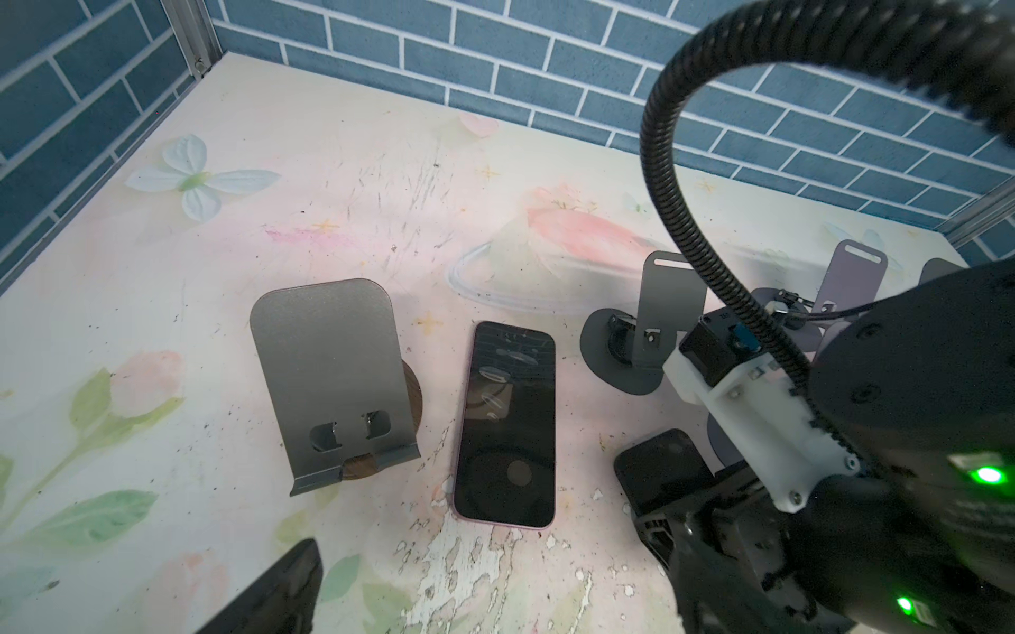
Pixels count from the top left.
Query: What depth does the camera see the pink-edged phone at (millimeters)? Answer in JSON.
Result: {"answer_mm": 271}
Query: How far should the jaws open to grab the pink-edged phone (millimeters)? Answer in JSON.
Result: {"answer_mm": 71}
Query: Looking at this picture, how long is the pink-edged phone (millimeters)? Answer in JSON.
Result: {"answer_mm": 146}
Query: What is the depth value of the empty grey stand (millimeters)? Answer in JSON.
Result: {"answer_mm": 194}
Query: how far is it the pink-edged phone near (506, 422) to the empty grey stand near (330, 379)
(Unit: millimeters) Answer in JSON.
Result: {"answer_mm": 130}
